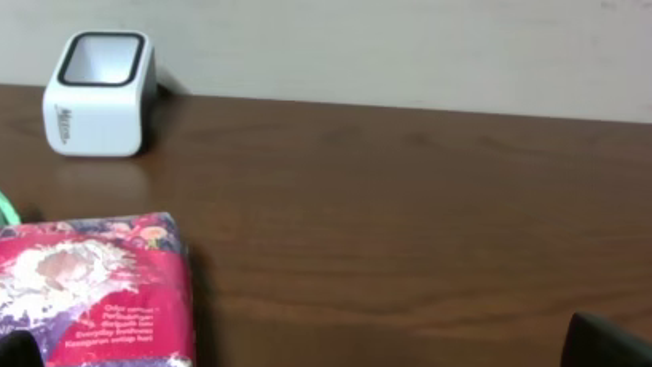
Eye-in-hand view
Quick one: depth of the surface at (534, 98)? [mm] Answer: about 606 millimetres
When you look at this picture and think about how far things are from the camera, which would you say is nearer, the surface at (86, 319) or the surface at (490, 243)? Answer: the surface at (86, 319)
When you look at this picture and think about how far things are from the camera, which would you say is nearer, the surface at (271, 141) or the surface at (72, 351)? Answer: the surface at (72, 351)
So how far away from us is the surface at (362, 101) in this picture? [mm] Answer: about 612 millimetres
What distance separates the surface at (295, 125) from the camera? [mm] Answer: about 558 millimetres
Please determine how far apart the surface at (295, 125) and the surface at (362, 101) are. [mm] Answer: about 98 millimetres
